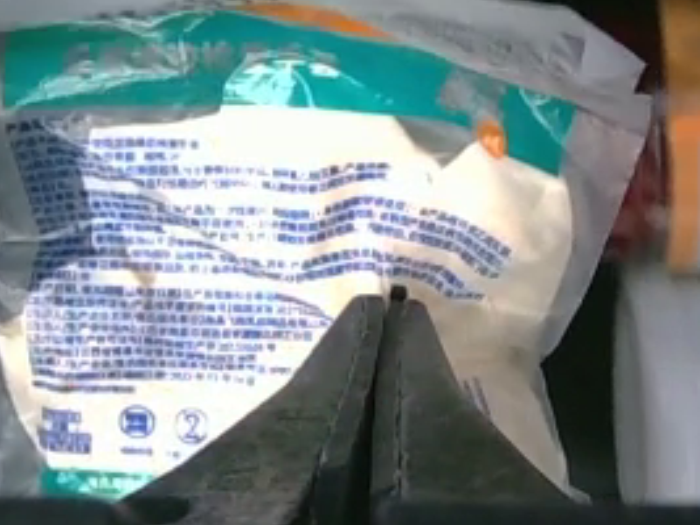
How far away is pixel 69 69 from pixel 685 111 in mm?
79

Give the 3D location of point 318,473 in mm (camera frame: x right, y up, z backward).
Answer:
(-2, -17, -86)

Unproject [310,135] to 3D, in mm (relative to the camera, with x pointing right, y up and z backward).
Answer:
(-5, 17, -137)

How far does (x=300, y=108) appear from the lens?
13.6 centimetres

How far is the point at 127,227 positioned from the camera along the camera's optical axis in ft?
0.48

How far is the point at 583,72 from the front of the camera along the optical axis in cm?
13.0

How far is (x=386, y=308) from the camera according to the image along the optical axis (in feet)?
0.46

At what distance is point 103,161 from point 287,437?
0.06m

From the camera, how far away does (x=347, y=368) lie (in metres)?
0.11

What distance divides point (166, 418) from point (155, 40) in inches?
2.19

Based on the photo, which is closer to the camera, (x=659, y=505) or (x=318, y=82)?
(x=659, y=505)

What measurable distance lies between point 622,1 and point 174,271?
72 millimetres

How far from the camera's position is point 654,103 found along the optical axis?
0.13 meters

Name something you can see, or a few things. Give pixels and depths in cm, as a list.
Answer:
- pouch (273,227): 14.2 cm

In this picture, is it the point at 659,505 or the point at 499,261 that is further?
the point at 499,261

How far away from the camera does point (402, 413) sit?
0.10 metres

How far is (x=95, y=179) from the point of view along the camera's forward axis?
143 mm

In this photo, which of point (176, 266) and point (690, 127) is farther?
point (176, 266)
